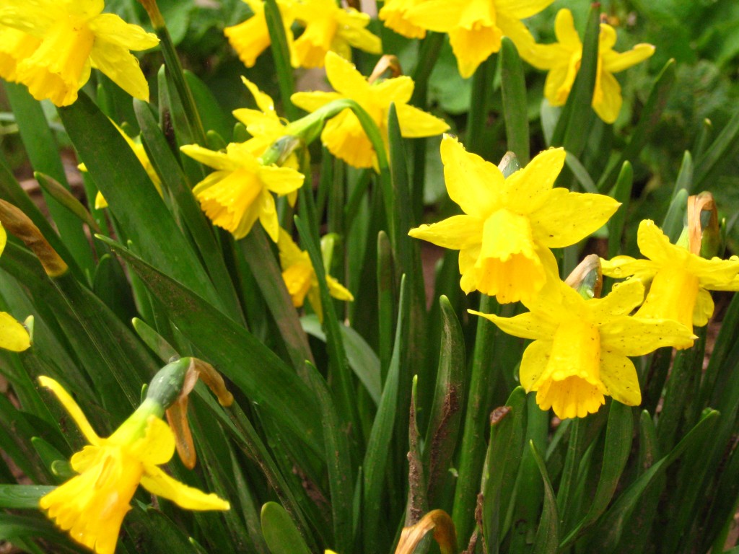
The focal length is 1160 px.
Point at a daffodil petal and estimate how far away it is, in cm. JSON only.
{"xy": [642, 335], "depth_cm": 28.4}
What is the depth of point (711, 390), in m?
0.379
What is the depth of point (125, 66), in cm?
32.7
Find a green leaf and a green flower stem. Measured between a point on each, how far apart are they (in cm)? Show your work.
Green leaf: pixel (234, 352), depth ≈ 33.0 cm
Green flower stem: pixel (474, 423), depth ≈ 32.2 cm
Offset in the image plane ≈ 7.1 cm
Depth offset = 33.0 - 32.2 = 0.8 cm
Total distance = sqrt(offset in the image plane^2 + depth offset^2) = sqrt(7.1^2 + 0.8^2) = 7.1 cm
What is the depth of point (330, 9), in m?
0.421
